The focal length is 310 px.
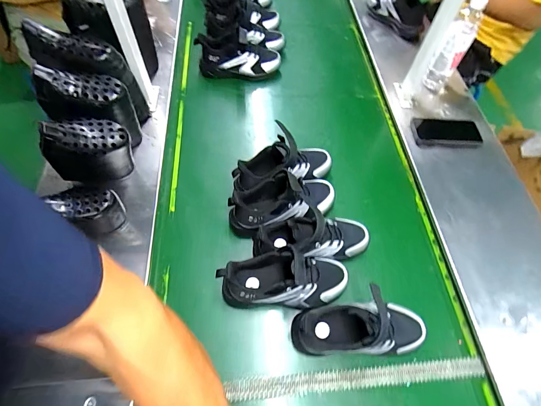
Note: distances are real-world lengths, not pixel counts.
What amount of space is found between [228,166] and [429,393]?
590 millimetres

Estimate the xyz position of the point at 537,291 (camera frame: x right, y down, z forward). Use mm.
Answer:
(499, 165, 565)

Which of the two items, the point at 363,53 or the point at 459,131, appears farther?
the point at 363,53

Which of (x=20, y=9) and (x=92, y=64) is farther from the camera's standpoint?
(x=20, y=9)

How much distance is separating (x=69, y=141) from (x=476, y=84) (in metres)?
1.364

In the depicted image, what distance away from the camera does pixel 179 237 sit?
2.094 feet

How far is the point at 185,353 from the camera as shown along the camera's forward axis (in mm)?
274

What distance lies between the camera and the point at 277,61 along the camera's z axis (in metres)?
0.843

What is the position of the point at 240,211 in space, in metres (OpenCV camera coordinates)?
(-0.056, 0.016, 0.576)

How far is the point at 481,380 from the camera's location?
1.673ft

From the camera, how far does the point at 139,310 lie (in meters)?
0.253

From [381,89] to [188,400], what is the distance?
0.851m

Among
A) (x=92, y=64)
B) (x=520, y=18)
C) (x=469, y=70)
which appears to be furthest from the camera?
(x=469, y=70)

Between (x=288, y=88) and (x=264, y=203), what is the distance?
1.397ft

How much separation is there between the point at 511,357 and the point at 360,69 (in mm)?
760

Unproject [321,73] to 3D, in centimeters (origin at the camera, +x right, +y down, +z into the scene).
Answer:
(14.4, -36.6, 86.6)

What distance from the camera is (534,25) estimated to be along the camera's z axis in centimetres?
91.0

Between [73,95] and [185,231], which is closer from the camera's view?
[73,95]

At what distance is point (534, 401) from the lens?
1.592ft

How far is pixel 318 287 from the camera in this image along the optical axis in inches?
21.44

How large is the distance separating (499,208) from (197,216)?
2.128ft

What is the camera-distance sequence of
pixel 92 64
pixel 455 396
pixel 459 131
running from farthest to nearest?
1. pixel 459 131
2. pixel 92 64
3. pixel 455 396

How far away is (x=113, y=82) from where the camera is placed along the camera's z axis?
0.566m
